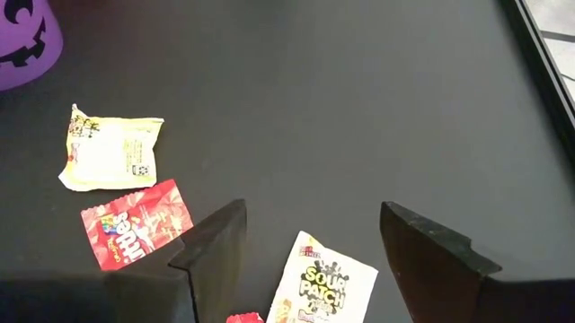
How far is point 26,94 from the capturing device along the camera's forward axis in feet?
0.862

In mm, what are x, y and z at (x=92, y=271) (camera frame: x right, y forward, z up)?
(-149, 216, -81)

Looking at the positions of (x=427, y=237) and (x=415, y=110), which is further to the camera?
(x=415, y=110)

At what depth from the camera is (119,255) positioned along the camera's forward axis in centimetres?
22.1

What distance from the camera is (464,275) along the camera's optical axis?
0.201 ft

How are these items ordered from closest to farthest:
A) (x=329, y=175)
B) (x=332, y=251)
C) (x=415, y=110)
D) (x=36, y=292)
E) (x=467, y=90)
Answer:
(x=36, y=292)
(x=332, y=251)
(x=329, y=175)
(x=415, y=110)
(x=467, y=90)

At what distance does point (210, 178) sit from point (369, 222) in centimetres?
15.1

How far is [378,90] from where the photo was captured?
337 mm

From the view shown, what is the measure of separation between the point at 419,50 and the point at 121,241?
15.54 inches

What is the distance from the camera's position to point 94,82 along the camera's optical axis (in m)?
0.279

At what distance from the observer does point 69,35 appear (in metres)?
0.296

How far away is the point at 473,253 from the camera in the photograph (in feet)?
0.214

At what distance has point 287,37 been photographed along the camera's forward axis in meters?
0.346

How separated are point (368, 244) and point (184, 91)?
23.1 cm

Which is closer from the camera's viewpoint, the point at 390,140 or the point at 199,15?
the point at 390,140

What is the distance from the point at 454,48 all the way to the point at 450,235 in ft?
1.322

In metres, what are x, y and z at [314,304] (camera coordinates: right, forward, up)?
(0.019, 0.226, -0.111)
